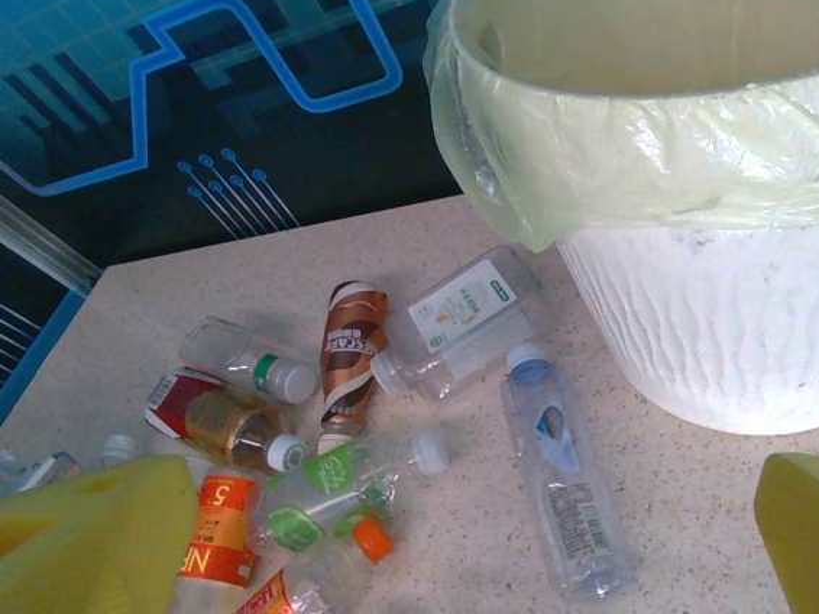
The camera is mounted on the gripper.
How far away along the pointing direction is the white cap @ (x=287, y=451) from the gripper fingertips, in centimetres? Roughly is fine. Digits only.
29
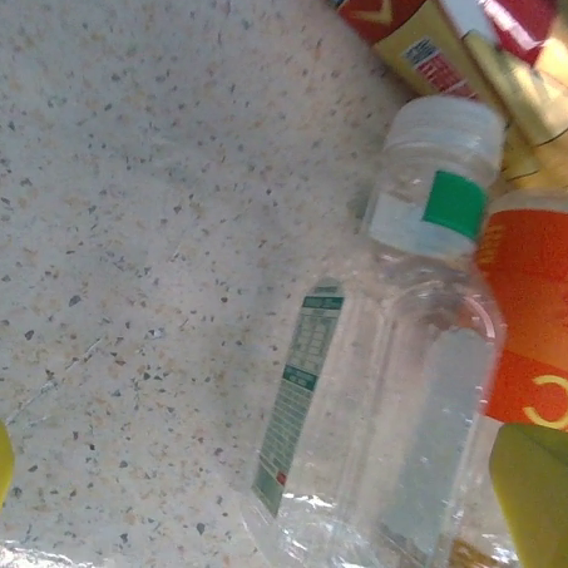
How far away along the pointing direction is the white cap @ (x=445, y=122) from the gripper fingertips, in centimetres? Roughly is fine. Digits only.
10
